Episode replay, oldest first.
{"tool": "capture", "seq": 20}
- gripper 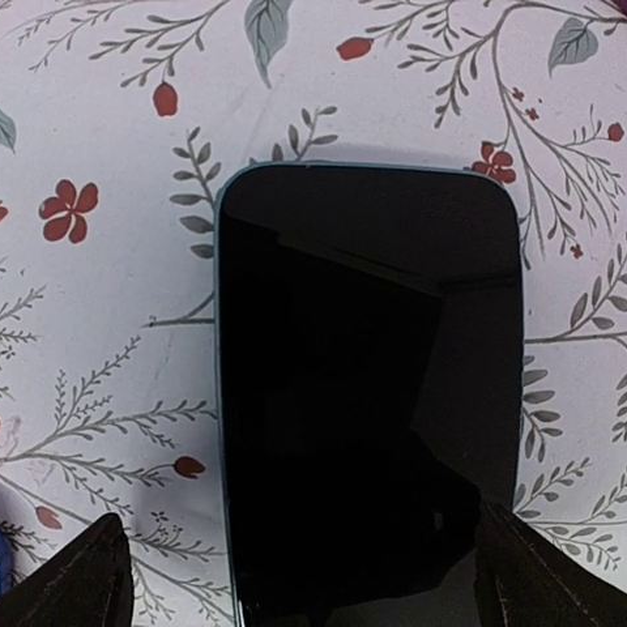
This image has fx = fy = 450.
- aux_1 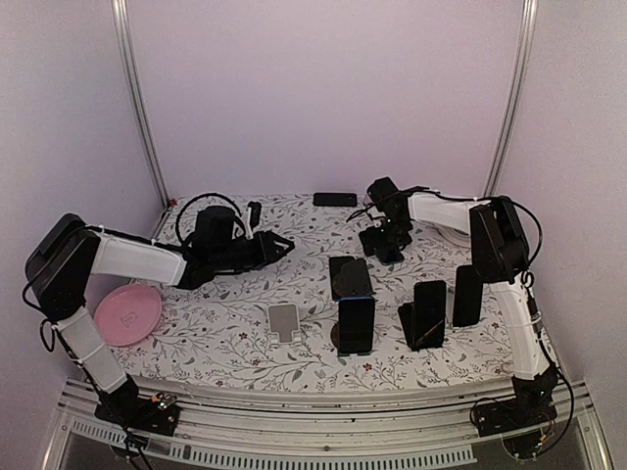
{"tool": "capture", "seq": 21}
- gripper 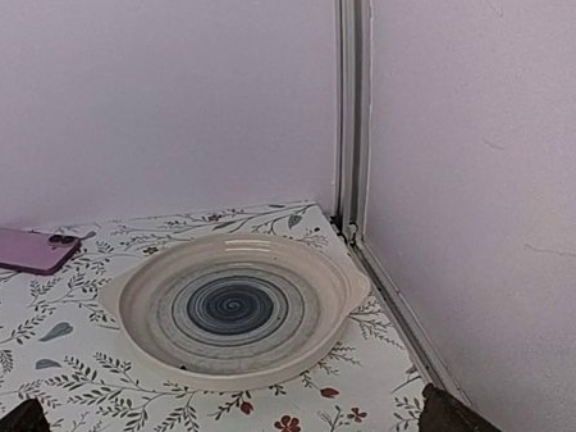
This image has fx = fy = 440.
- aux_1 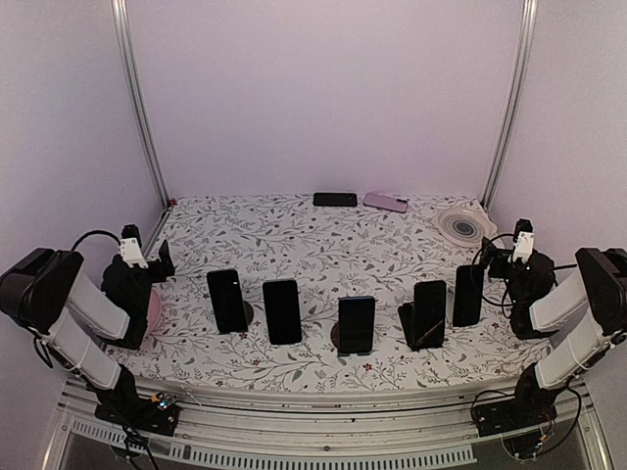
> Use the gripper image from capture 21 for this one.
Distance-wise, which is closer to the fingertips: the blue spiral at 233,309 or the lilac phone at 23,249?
blue spiral
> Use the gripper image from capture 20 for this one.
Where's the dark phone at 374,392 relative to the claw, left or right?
right
